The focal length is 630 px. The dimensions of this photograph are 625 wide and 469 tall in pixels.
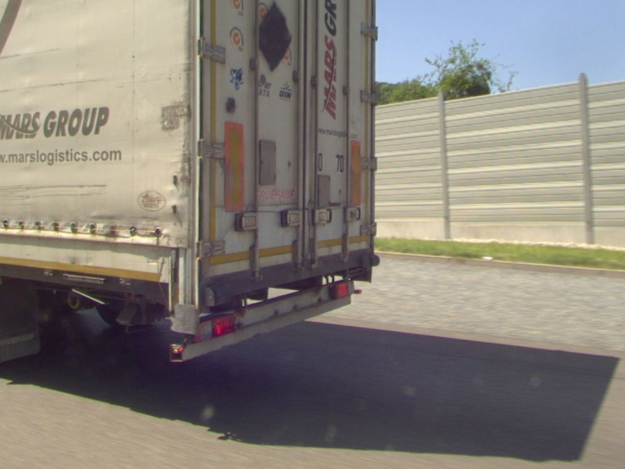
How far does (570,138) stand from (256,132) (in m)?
14.3

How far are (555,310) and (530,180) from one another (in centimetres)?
928

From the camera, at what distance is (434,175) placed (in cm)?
1874

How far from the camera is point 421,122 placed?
18.8 meters

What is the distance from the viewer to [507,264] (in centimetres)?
1225

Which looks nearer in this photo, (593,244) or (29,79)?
(29,79)

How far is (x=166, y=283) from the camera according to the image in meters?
3.98

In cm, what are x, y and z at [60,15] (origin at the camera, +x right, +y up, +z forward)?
(-181, 151, 437)

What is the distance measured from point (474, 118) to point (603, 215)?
426cm

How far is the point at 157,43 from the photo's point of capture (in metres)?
3.91

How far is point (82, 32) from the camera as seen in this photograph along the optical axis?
13.9 feet

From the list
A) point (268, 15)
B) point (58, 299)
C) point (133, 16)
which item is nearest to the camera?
point (268, 15)

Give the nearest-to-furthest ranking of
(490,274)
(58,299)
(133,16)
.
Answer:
(133,16), (58,299), (490,274)

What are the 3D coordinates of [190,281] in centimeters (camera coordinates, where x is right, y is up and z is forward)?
(-75, -27, 388)

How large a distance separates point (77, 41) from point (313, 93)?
5.54 feet

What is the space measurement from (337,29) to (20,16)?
7.88 ft

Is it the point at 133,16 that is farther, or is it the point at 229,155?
the point at 133,16

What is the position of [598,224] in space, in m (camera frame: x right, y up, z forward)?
(7.13, 0.24, 15.81)

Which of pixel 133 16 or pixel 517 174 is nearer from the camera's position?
pixel 133 16

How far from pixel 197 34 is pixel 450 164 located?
15.3 metres

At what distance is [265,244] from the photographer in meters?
3.83

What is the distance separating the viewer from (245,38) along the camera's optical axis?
11.8ft

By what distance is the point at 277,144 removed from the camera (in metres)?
3.85
